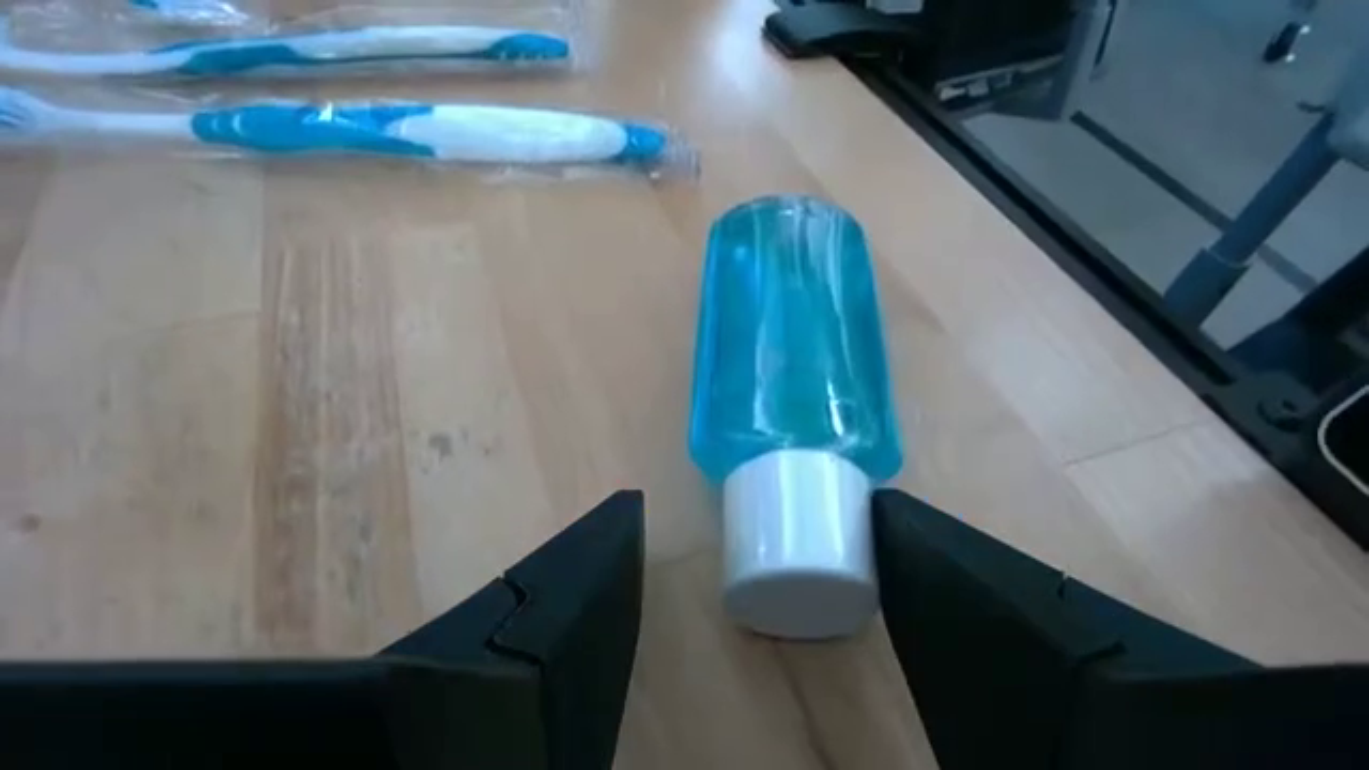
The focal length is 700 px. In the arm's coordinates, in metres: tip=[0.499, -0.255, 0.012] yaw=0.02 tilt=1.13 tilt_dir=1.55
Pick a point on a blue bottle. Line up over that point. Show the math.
Blue bottle: at (792, 366)
Where the gripper would land: (754, 512)
Error right in the image ≈ 0.005 m
Error up in the image ≈ 0.019 m
Image right, in the arm's axes = (cos(yaw), sin(yaw)) = (cos(0.02), sin(0.02)) = (1.000, 0.020)
Image up, in the arm's axes = (-sin(yaw), cos(yaw)) = (-0.020, 1.000)
Move = error right × image right + error up × image up = 0.005 × (1.000, 0.020) + 0.019 × (-0.020, 1.000) = (0.005, 0.019) m
New position = tip + move = (0.499, -0.255) + (0.005, 0.019) = (0.504, -0.236) m
Length of the move = √(0.005² + 0.019²) = 0.01965 m
Lined up already (within 0.02 m)? 0.01965 < 0.02, so yes
